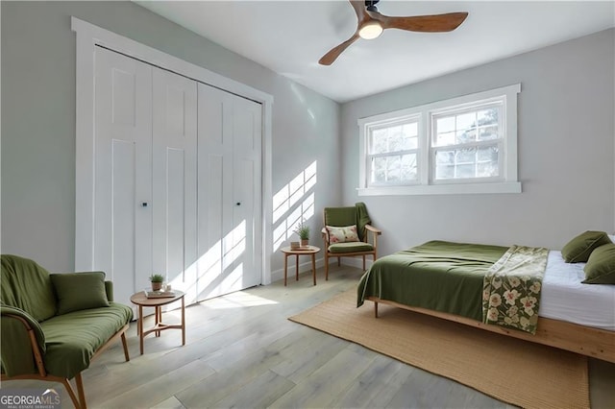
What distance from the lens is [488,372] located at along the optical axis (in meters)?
1.76

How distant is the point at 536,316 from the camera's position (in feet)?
6.10

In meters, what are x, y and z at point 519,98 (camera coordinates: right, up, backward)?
(2.36, 1.18, -3.29)

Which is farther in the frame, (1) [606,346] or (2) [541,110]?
(2) [541,110]

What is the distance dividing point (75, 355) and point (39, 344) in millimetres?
151

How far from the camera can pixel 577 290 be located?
1771 millimetres

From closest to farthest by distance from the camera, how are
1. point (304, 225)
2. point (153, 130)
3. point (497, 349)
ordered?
1. point (497, 349)
2. point (153, 130)
3. point (304, 225)

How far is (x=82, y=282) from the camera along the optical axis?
1.82 meters

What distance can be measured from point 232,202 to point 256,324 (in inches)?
53.3

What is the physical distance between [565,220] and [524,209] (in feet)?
1.19

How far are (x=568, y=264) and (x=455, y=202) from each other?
1.51 m

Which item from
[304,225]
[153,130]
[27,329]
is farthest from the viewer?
[304,225]

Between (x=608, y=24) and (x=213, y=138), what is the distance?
3.91m

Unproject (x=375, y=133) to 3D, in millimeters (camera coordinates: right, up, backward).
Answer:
(1049, 1094, -4574)

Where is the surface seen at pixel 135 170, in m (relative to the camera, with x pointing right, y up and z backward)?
(-1.45, 0.29, -2.50)

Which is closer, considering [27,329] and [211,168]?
[27,329]

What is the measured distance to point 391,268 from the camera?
2498 millimetres

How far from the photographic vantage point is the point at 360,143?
461cm

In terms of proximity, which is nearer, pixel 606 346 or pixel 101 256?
pixel 606 346

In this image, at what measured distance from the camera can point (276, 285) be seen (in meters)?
3.59

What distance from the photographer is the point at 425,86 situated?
156 inches

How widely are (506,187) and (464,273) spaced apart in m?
1.76

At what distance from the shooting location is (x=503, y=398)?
1.53 meters
